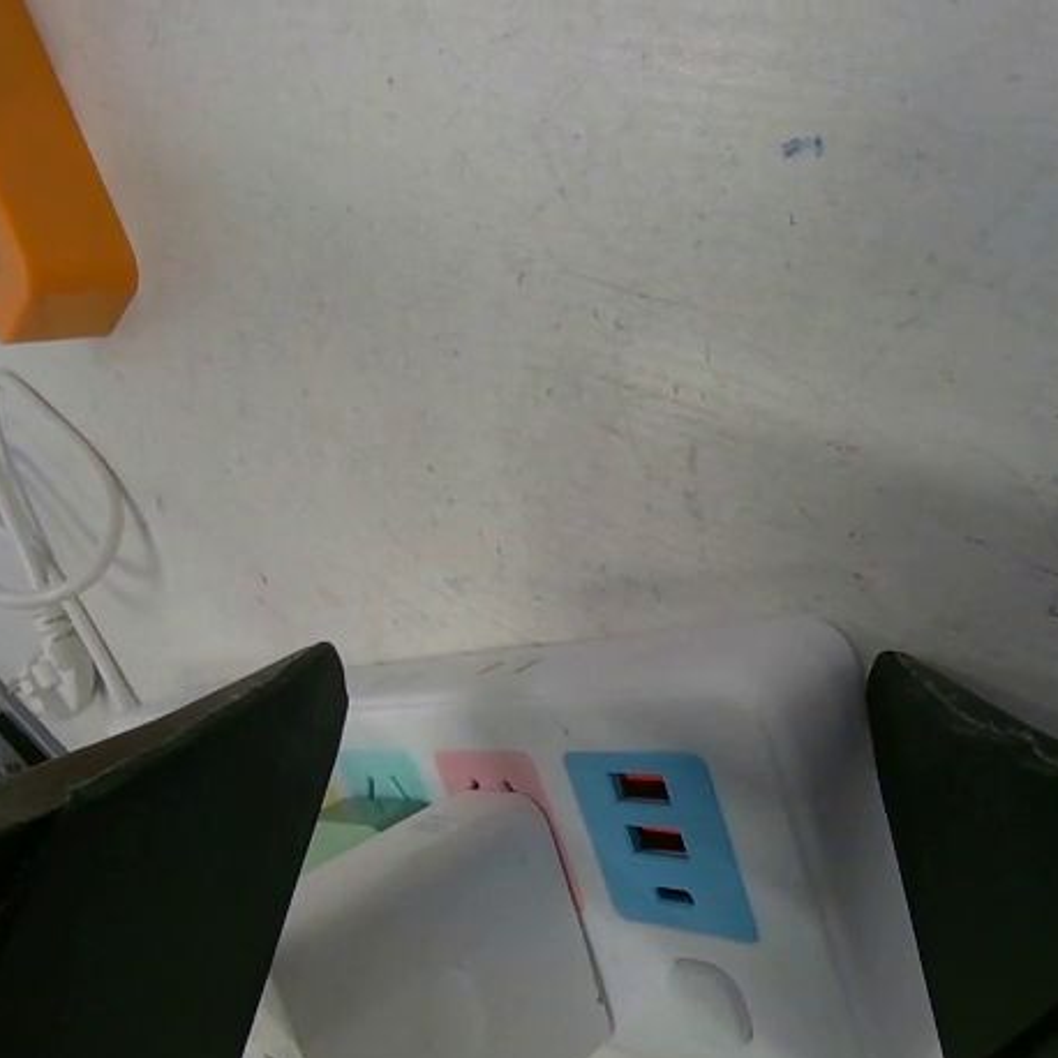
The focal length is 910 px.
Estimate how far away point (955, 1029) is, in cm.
11.1
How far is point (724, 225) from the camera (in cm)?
14.5
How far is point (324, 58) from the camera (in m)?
0.194
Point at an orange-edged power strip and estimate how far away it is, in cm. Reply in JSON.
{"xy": [28, 213], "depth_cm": 25.7}
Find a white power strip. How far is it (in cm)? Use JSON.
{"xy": [747, 918], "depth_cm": 15.7}
